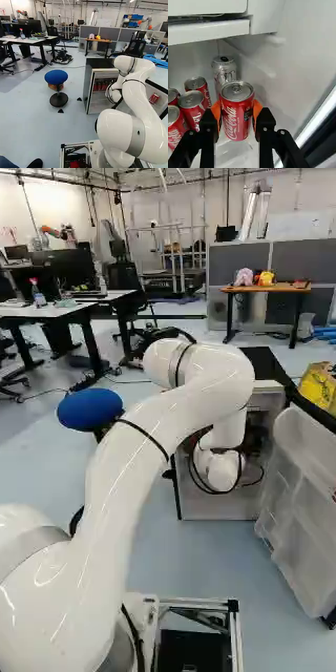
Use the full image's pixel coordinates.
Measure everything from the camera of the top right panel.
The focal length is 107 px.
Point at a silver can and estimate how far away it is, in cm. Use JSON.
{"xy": [223, 69], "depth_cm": 25.8}
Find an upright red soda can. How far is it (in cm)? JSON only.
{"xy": [235, 123], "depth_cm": 15.7}
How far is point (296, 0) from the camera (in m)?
0.119
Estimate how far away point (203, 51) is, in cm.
38.5
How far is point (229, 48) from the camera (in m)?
0.318
